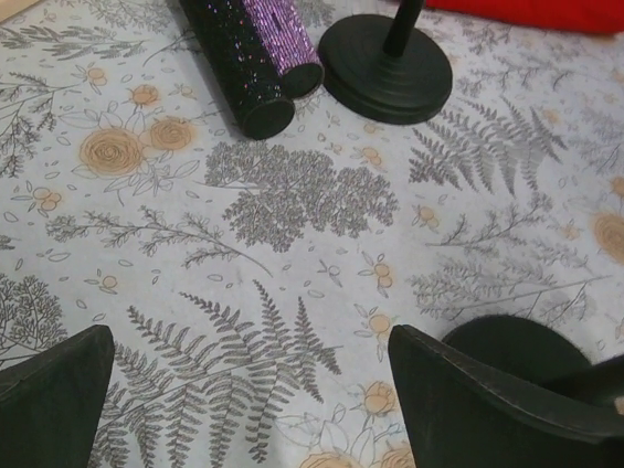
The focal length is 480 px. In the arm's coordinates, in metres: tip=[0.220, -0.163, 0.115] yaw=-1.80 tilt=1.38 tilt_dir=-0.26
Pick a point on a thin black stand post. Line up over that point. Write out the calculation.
Thin black stand post: at (387, 65)
Spot straight below the gripper: (216, 406)
Offset right in the picture ≈ 0.114 m
Offset up in the picture ≈ 0.255 m
Picture right, in the arm's axes = (cos(yaw), sin(yaw)) = (cos(-1.80), sin(-1.80)) = (-0.227, -0.974)
Picture up, in the arm's axes = (-sin(yaw), cos(yaw)) = (0.974, -0.227)
Move = offset right * picture right + offset up * picture up = 0.114 * (-0.227, -0.974) + 0.255 * (0.974, -0.227) = (0.222, -0.169) m
Goal = tip + move = (0.220, -0.163) + (0.222, -0.169) = (0.442, -0.332) m
Length of the move = sqrt(0.222^2 + (-0.169)^2) = 0.279 m
Already lined up (within 0.02 m)? 0.279 >= 0.02, so no
